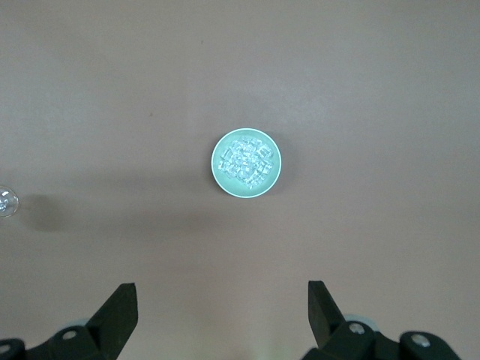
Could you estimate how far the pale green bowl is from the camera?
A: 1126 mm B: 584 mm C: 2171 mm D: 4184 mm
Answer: B
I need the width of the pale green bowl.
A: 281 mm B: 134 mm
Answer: B
